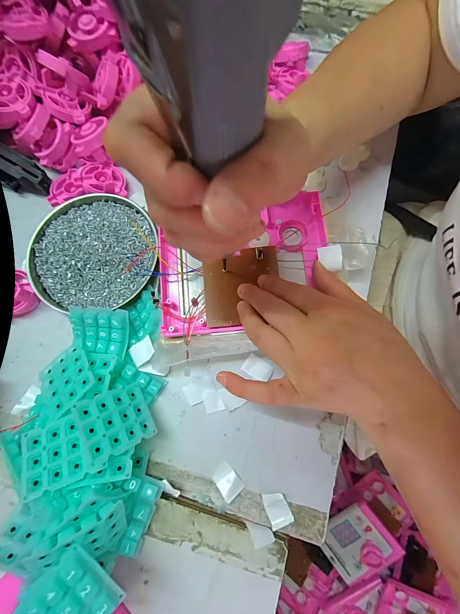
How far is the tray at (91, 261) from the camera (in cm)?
28.8
